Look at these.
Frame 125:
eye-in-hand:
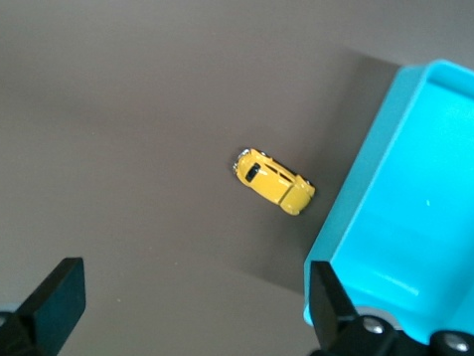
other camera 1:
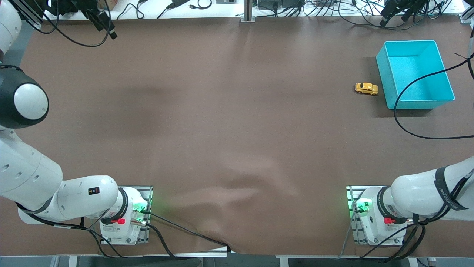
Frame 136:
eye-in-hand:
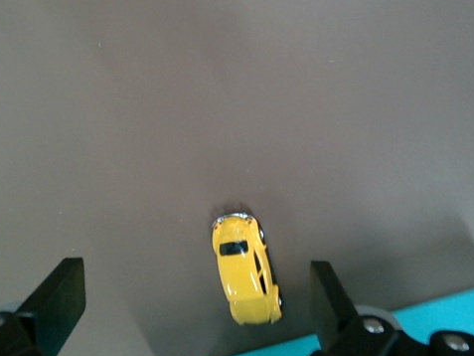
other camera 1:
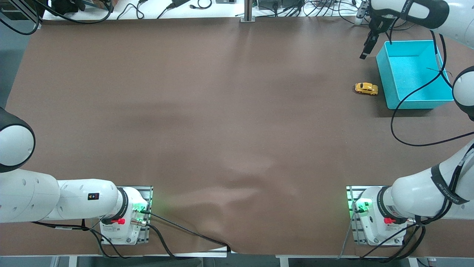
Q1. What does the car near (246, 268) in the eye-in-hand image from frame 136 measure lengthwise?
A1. 0.104 meters

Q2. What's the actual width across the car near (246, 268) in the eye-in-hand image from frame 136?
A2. 0.046 meters

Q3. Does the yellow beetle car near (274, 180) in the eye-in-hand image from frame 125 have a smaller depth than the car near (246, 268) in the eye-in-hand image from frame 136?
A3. No

